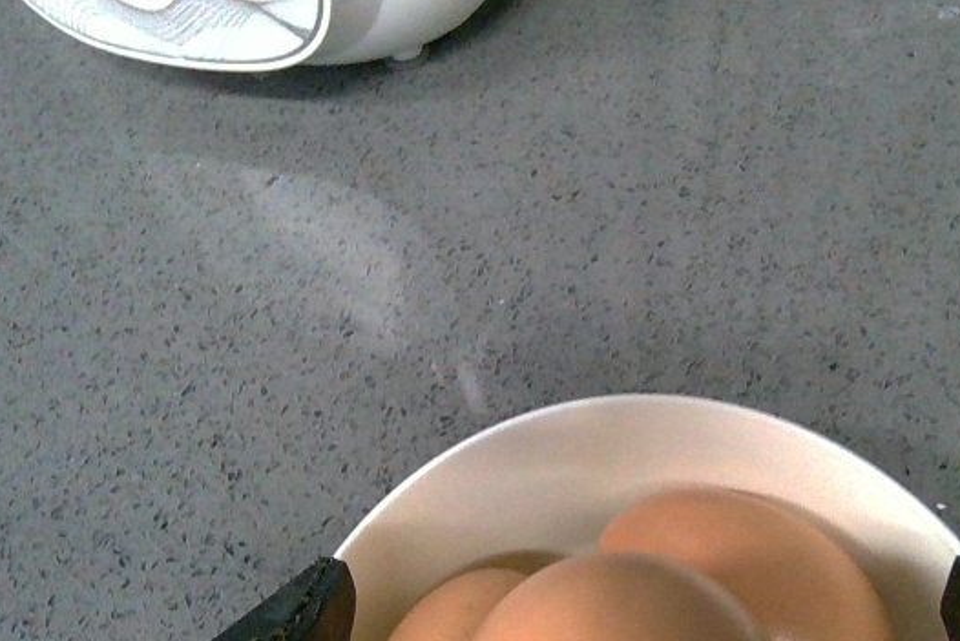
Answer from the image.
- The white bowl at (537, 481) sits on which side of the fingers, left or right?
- That's left.
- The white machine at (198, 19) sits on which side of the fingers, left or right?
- That's left.
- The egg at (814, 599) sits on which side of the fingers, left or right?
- That's right.
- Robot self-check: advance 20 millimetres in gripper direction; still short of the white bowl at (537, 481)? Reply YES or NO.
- YES
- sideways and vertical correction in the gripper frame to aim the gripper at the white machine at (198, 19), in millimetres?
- It's 138 millimetres to the left and 64 millimetres up in the gripper's frame.
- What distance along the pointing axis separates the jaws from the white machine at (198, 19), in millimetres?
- 203 millimetres or so.
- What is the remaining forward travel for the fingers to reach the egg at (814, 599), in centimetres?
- About 1.1 centimetres along the axis.
